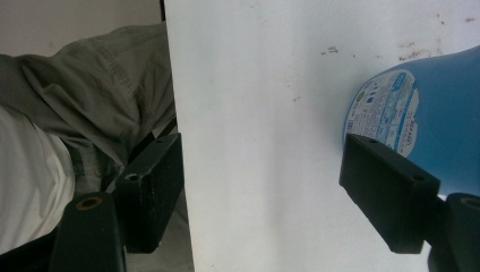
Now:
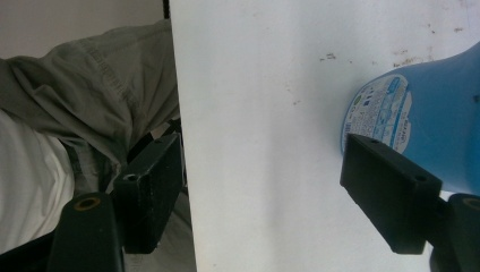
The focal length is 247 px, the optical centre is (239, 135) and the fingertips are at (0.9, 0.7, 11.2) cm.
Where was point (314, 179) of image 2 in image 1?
[314, 179]
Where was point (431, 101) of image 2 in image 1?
[439, 100]
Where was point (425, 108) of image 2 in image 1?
[433, 107]
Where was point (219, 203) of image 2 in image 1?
[216, 203]
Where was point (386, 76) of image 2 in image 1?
[391, 71]
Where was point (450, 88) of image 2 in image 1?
[460, 87]
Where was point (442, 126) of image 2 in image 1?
[451, 128]
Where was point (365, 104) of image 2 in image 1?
[368, 101]
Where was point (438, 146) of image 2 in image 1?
[447, 150]
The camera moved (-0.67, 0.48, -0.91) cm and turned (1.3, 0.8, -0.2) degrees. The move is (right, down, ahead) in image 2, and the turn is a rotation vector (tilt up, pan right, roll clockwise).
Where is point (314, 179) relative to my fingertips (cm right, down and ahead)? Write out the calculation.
In image 1: (314, 179)
Lens distortion: small
With the camera's turn undone = (314, 179) rotated by (-1.3, -0.8, 0.2) degrees = (310, 185)
Parallax in y = 185 − 179 = 6 px, too small to triangulate
Depth by eye ≈ 24.6 cm
Right of the camera = (x − centre x) × depth ÷ focal length = (314 − 239) × 24.6 ÷ 247 = 7.5 cm
Down from the camera = (y − centre y) × depth ÷ focal length = (179 − 135) × 24.6 ÷ 247 = 4.4 cm
From the fingertips = (right, down, depth) − fingertips = (7.5, 4.4, 24.6) − (0.9, 0.7, 11.2) = (6.6, 3.7, 13.4) cm
Would the fingertips close on that exact spot? no
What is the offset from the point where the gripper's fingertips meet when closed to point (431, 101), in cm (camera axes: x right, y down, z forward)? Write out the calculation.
In image 1: (439, 100)
Lens distortion: small
With the camera's turn undone = (439, 100) rotated by (-1.3, -0.8, 0.2) degrees = (433, 107)
Parallax in y = 107 − 101 = 6 px, too small to triangulate
Depth by eye ≈ 13.1 cm
Right of the camera = (x − centre x) × depth ÷ focal length = (431 − 239) × 13.1 ÷ 247 = 10.2 cm
Down from the camera = (y − centre y) × depth ÷ focal length = (101 − 135) × 13.1 ÷ 247 = -1.8 cm
From the fingertips = (right, down, depth) − fingertips = (10.2, -1.8, 13.1) − (0.9, 0.7, 11.2) = (9.3, -2.5, 1.9) cm
Would the fingertips close on that exact spot? no
